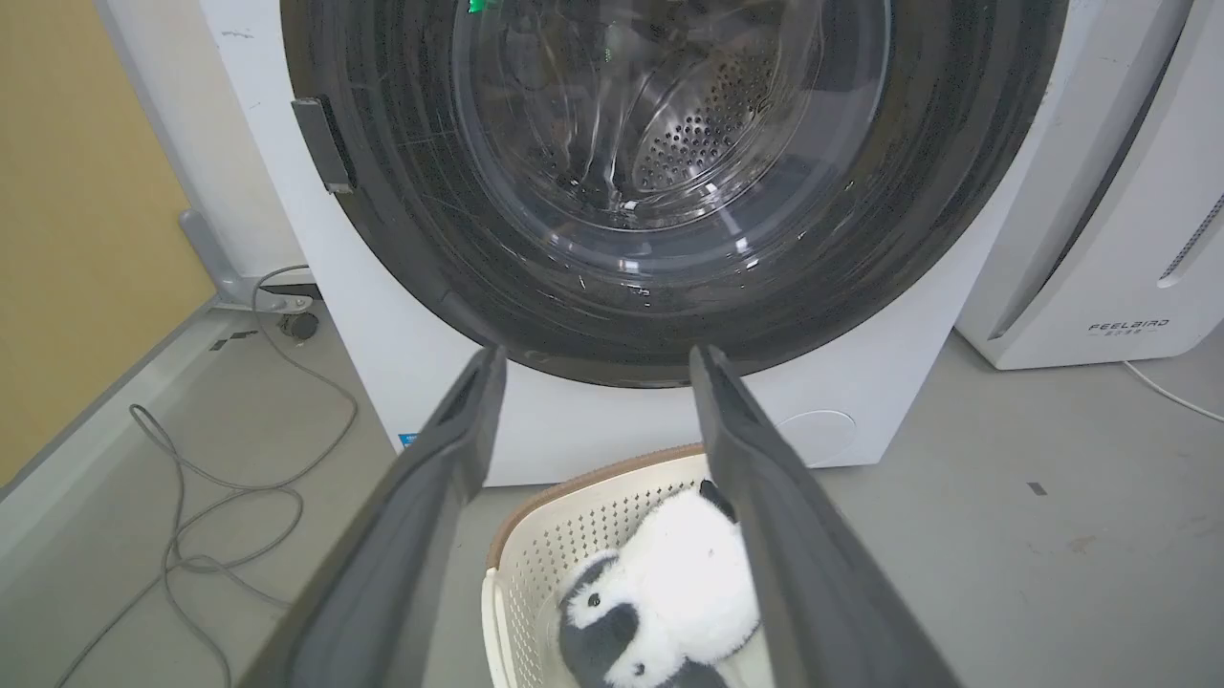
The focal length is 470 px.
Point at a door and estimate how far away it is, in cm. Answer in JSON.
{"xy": [402, 238], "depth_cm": 35.1}
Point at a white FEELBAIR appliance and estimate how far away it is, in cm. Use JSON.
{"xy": [1100, 238], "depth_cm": 58.3}
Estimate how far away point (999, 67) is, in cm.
28.3
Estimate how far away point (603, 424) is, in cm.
53.0
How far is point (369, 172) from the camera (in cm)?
32.1
